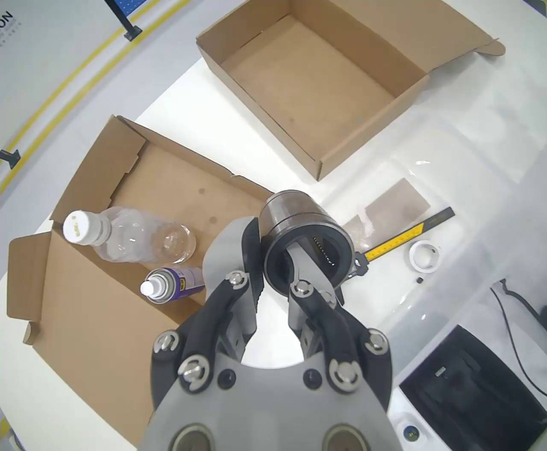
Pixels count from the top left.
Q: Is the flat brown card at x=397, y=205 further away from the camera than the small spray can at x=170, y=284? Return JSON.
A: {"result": true}
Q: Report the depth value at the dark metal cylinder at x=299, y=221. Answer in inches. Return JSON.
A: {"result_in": 4.4}
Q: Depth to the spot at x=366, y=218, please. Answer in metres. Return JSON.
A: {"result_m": 0.322}
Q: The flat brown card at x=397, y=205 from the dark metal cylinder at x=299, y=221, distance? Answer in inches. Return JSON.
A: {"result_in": 11.0}
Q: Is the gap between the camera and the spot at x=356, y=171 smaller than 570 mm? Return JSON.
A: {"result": true}
